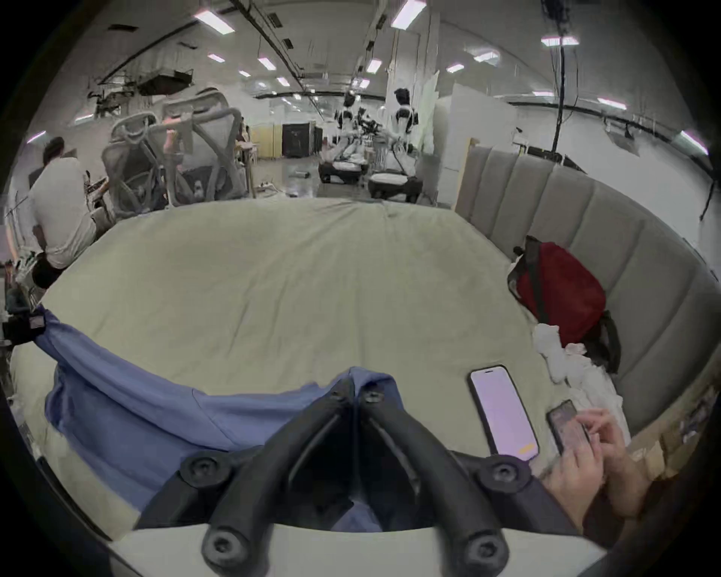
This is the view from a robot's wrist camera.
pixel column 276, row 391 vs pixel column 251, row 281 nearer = Pixel column 276, row 391
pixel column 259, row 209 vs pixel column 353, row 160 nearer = Pixel column 259, row 209
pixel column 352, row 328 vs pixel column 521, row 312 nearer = Pixel column 352, row 328
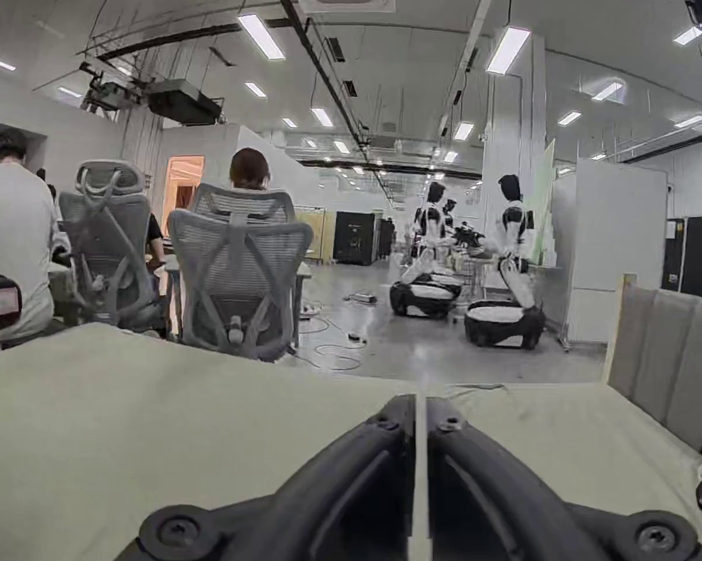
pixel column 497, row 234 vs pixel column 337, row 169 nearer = Pixel column 497, row 234
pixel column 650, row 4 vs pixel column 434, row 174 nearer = Pixel column 650, row 4
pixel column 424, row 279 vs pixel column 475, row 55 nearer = Pixel column 424, row 279
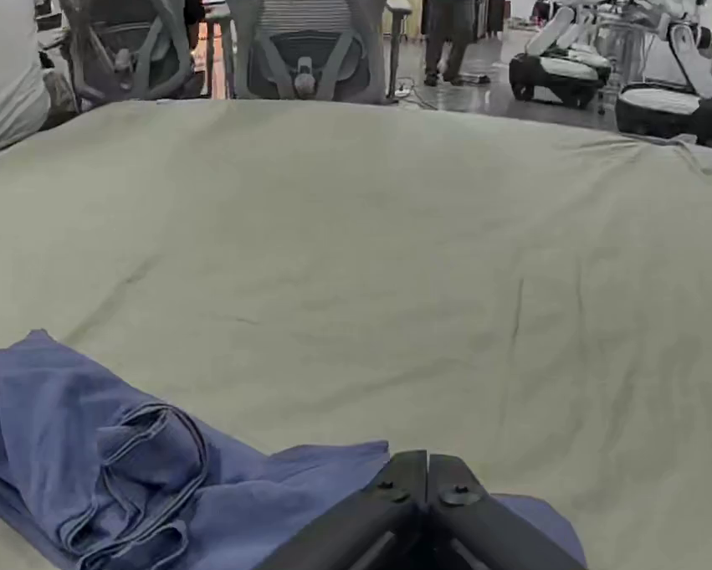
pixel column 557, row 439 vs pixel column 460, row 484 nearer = Pixel column 460, row 484
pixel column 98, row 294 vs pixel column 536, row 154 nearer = Pixel column 98, row 294
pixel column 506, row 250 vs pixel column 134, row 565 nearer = Pixel column 134, row 565
